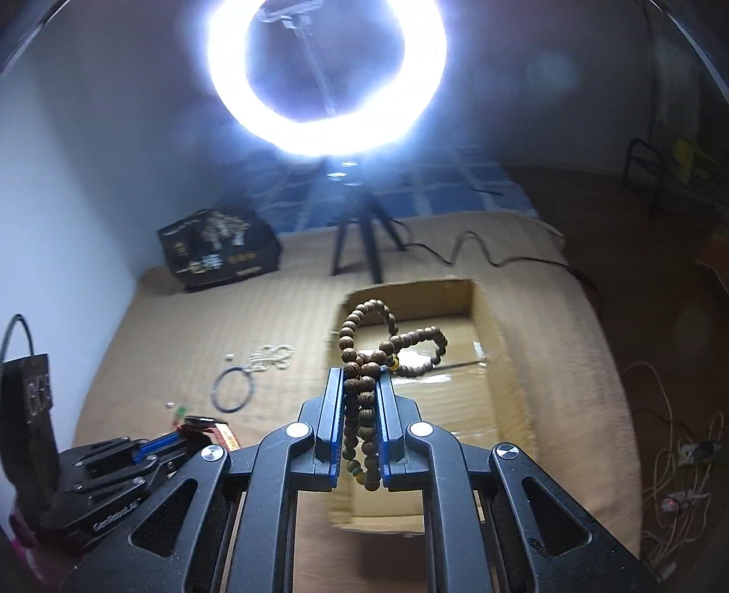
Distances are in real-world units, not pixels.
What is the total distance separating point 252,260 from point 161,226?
48.4 cm

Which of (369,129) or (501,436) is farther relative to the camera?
(369,129)

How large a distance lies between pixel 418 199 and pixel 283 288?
1.220 ft

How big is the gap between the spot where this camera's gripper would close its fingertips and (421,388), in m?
0.19

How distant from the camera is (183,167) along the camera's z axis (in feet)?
2.47

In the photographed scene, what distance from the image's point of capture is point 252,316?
0.44 metres

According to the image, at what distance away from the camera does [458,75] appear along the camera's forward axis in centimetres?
103.9

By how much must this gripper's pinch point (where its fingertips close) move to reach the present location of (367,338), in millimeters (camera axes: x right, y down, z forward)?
(10, 8, 229)

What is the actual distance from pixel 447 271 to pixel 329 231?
259 millimetres

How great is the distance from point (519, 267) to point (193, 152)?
1.07 metres

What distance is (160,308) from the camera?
52.6cm

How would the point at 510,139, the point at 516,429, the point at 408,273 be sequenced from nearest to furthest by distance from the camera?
the point at 516,429, the point at 408,273, the point at 510,139

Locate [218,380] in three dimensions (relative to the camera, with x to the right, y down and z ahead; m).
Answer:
(-0.207, 0.114, 0.368)

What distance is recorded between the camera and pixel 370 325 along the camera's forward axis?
1.220 feet

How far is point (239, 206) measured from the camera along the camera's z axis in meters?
0.43

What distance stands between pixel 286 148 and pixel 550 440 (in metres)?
0.46

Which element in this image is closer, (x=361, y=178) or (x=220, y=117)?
(x=361, y=178)

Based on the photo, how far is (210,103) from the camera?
813mm

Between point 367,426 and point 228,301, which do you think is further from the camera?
point 228,301

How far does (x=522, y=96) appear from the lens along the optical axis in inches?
40.30

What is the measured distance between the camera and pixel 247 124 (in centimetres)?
27.6

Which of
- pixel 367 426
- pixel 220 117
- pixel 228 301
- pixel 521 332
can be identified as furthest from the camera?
pixel 220 117

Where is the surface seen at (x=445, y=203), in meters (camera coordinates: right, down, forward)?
(0.193, -0.223, 0.577)

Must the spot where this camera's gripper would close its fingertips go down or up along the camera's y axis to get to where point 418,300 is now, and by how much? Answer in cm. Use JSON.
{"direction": "up", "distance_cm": 4.0}

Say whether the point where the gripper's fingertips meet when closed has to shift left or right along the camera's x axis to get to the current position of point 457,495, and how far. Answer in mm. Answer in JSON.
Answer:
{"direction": "right", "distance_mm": 22}

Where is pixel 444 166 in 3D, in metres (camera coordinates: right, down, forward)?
(0.251, -0.403, 0.733)

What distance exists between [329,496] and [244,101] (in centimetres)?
41.9
